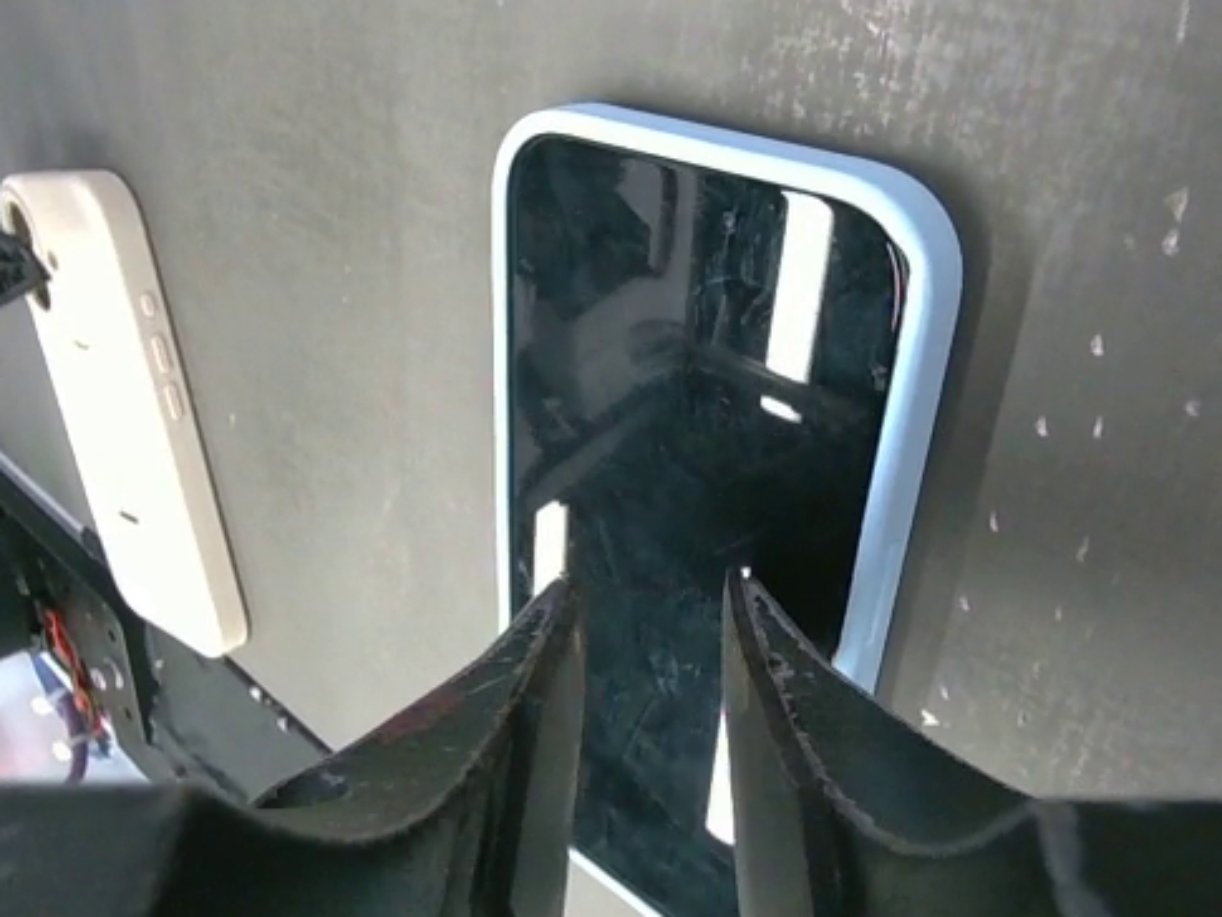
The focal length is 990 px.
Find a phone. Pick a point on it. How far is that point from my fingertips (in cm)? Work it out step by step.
Where the fingertips would meet: pixel (655, 598), depth ≈ 14.9 cm
Phone: pixel (112, 353), depth ≈ 28.4 cm
Forward = object depth − fingertip depth = 28.4 − 14.9 = 13.5 cm
Right of the fingertips ≈ -16.1 cm
Down from the fingertips ≈ -5.2 cm
Straight-line distance = √(forward² + right² + down²) = √(13.5² + (-16.1)² + (-5.2)²) = 21.6 cm
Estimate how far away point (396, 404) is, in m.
0.218
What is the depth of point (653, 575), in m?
0.164
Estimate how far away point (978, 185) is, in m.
0.120
